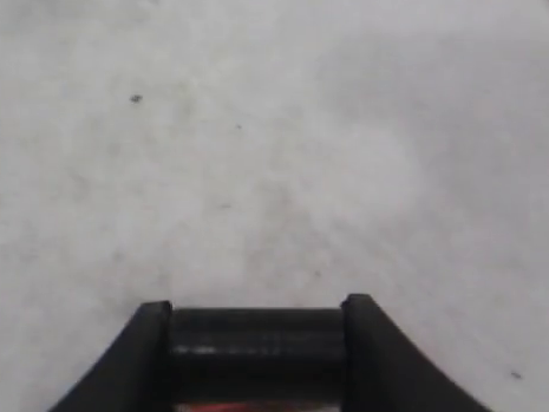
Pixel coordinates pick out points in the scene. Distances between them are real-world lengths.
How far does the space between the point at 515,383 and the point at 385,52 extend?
0.377 feet

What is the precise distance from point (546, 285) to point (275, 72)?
0.368ft

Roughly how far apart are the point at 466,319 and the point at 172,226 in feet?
0.323

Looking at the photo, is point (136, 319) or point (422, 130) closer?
point (136, 319)

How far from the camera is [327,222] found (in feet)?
0.593

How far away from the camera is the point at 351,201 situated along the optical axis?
0.181 m

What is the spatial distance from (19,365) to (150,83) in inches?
3.52

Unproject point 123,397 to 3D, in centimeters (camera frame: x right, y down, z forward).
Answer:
(-2.2, 2.7, 8.5)

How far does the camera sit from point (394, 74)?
180 millimetres

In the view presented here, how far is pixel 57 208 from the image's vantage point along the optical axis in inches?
6.51

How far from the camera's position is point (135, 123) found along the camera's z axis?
0.167 meters

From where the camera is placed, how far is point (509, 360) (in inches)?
7.74

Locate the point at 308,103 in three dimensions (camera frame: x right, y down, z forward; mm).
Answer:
(10, -31, 176)

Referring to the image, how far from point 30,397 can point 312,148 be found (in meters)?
0.110

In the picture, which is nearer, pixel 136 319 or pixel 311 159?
pixel 136 319

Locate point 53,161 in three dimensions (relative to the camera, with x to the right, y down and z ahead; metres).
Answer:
(-0.063, -0.013, 0.164)

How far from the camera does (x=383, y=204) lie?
0.183 metres

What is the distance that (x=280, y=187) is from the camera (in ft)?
0.580

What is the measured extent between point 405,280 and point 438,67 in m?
0.068

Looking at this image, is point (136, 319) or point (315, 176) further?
point (315, 176)

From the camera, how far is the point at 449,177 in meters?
0.187
